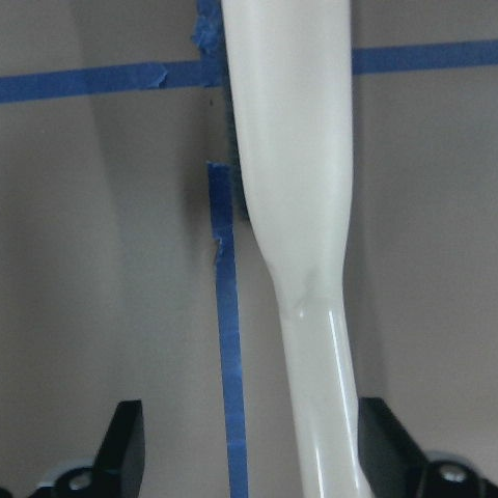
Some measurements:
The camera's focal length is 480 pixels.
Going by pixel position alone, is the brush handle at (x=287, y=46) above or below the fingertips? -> above
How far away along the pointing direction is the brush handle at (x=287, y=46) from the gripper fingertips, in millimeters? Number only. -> 8
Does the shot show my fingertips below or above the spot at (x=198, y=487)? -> above
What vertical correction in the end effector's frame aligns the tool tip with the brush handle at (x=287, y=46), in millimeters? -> up by 123
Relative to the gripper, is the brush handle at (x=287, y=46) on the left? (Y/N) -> N
